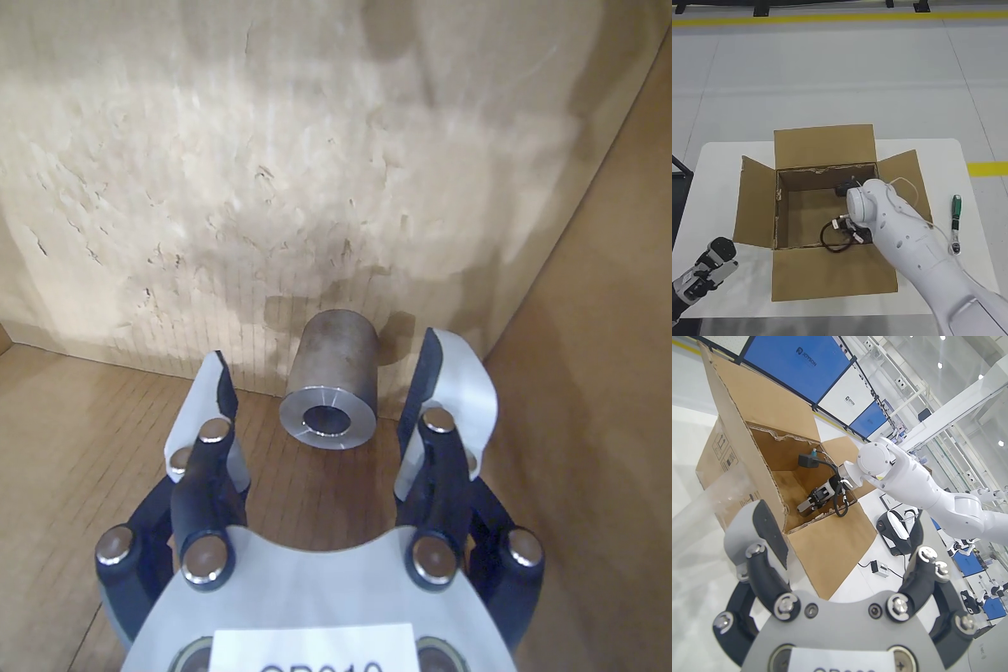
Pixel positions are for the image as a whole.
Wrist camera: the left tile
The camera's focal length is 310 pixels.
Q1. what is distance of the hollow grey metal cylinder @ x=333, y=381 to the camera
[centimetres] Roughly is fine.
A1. 12 cm

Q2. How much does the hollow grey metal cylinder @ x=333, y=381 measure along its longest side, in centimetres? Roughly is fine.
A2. 6 cm

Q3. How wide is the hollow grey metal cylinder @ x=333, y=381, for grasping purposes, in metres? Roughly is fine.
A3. 0.04 m

